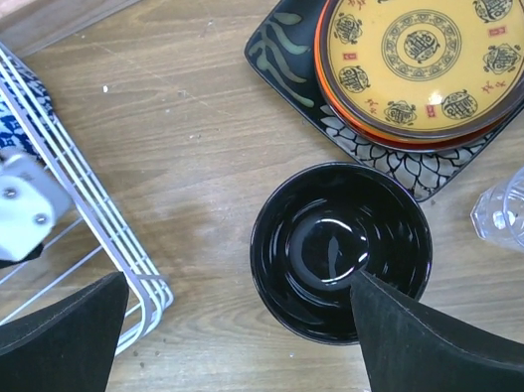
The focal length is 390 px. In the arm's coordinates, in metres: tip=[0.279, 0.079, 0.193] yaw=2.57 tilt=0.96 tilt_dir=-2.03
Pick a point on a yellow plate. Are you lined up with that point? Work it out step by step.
Yellow plate: at (424, 64)
Going straight down, the gripper lands at: (270, 274)
Offset right in the image ~ 0.111 m
Offset up in the image ~ 0.151 m
Image right, in the arm's axes = (cos(yaw), sin(yaw)) = (cos(2.57), sin(2.57)) = (-0.841, 0.541)
Image up, in the arm's axes = (-sin(yaw), cos(yaw)) = (-0.541, -0.841)
Move = offset right * image right + offset up * image up = 0.111 * (-0.841, 0.541) + 0.151 * (-0.541, -0.841) = (-0.175, -0.067) m
Goal = tip + move = (0.279, 0.079) + (-0.175, -0.067) = (0.104, 0.012) m
Length of the move = sqrt((-0.175)**2 + (-0.067)**2) = 0.187 m
Lined up (within 0.02 m)? 0.187 >= 0.02, so no
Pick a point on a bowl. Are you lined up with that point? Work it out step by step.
Bowl: at (340, 218)
Going straight down, the gripper lands at: (270, 274)
Offset right in the image ~ 0.048 m
Offset up in the image ~ 0.039 m
Image right, in the arm's axes = (cos(yaw), sin(yaw)) = (cos(2.57), sin(2.57)) = (-0.841, 0.541)
Image up, in the arm's axes = (-sin(yaw), cos(yaw)) = (-0.541, -0.841)
Move = offset right * image right + offset up * image up = 0.048 * (-0.841, 0.541) + 0.039 * (-0.541, -0.841) = (-0.061, -0.007) m
Goal = tip + move = (0.279, 0.079) + (-0.061, -0.007) = (0.218, 0.072) m
Length of the move = sqrt((-0.061)**2 + (-0.007)**2) = 0.061 m
Lined up (within 0.02 m)? 0.061 >= 0.02, so no
